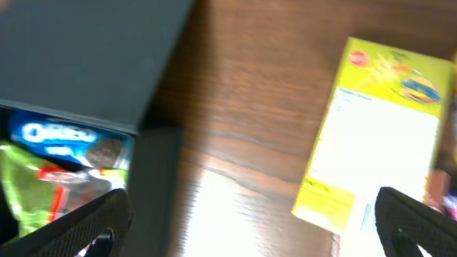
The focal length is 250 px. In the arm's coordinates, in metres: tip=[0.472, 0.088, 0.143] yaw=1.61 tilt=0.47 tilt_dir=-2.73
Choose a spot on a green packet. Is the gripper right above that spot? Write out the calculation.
Green packet: pixel (48, 190)
Spot straight below the gripper: (277, 152)
Error right in the image ≈ -0.231 m
Error up in the image ≈ -0.043 m
Image right, in the arm's axes = (cos(yaw), sin(yaw)) = (cos(1.61), sin(1.61)) = (-0.039, 0.999)
Image up, in the arm's axes = (-sin(yaw), cos(yaw)) = (-0.999, -0.039)
Move = error right * image right + error up * image up = -0.231 * (-0.039, 0.999) + (-0.043) * (-0.999, -0.039) = (0.052, -0.229) m
Target = tip + move = (0.472, 0.088) + (0.052, -0.229) = (0.524, -0.141) m
Distance to move = sqrt(0.052^2 + (-0.229)^2) = 0.235 m
Lined up (within 0.02 m)? 0.235 >= 0.02, so no
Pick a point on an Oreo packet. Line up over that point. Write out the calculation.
Oreo packet: pixel (55, 138)
Spot straight below the gripper: (277, 152)
Error right in the image ≈ -0.211 m
Error up in the image ≈ 0.012 m
Image right, in the arm's axes = (cos(yaw), sin(yaw)) = (cos(1.61), sin(1.61)) = (-0.039, 0.999)
Image up, in the arm's axes = (-sin(yaw), cos(yaw)) = (-0.999, -0.039)
Move = error right * image right + error up * image up = -0.211 * (-0.039, 0.999) + 0.012 * (-0.999, -0.039) = (-0.004, -0.211) m
Target = tip + move = (0.472, 0.088) + (-0.004, -0.211) = (0.468, -0.123) m
Distance to move = sqrt((-0.004)^2 + (-0.211)^2) = 0.211 m
Lined up before moving (within 0.02 m)? 0.211 >= 0.02, so no
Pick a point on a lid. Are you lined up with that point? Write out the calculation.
Lid: pixel (91, 26)
Spot straight below the gripper: (277, 152)
Error right in the image ≈ -0.167 m
Error up in the image ≈ 0.116 m
Image right, in the arm's axes = (cos(yaw), sin(yaw)) = (cos(1.61), sin(1.61)) = (-0.039, 0.999)
Image up, in the arm's axes = (-sin(yaw), cos(yaw)) = (-0.999, -0.039)
Move = error right * image right + error up * image up = -0.167 * (-0.039, 0.999) + 0.116 * (-0.999, -0.039) = (-0.109, -0.171) m
Target = tip + move = (0.472, 0.088) + (-0.109, -0.171) = (0.363, -0.083) m
Distance to move = sqrt((-0.109)^2 + (-0.171)^2) = 0.203 m
Lined up (within 0.02 m)? 0.203 >= 0.02, so no
